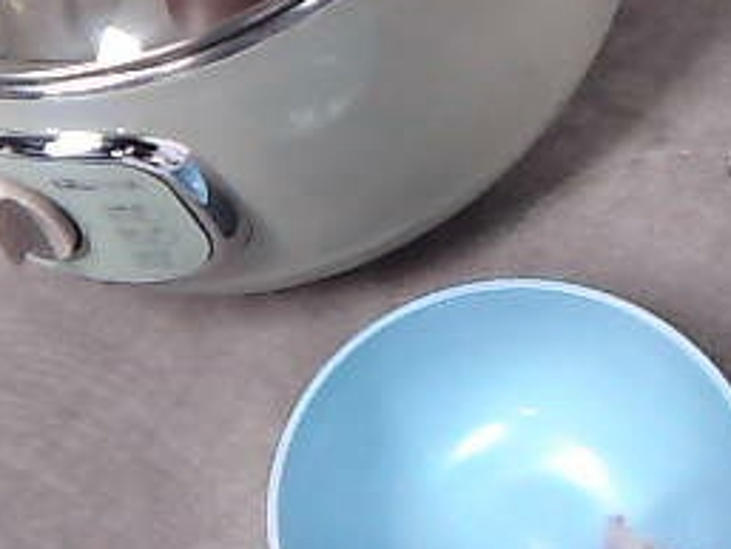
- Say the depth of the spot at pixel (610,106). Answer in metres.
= 0.429
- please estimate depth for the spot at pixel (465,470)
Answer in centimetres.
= 37.3
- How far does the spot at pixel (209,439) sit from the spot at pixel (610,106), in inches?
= 6.6
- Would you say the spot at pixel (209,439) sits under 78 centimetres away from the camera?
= Yes
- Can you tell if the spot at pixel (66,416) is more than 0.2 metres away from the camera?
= Yes
